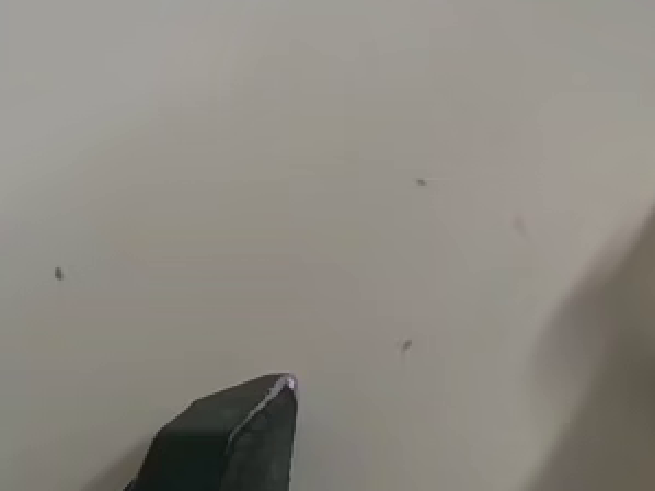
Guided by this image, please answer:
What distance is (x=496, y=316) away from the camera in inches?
5.02

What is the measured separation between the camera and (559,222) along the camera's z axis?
14.3 cm

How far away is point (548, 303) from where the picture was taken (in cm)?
13.2

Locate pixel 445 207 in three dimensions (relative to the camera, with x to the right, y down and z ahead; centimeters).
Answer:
(1.9, -0.6, 13.7)

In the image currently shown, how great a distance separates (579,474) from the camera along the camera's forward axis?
11.5 centimetres

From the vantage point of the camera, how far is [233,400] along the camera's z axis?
91 millimetres

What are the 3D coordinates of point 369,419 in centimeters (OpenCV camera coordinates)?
(0.5, 2.3, 11.1)

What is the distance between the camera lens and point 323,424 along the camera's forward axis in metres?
0.109

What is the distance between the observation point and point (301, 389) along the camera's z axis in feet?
0.363

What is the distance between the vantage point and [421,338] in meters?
0.121

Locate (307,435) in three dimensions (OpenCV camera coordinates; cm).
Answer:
(-0.2, 2.3, 10.7)

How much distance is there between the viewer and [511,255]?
13.6 cm
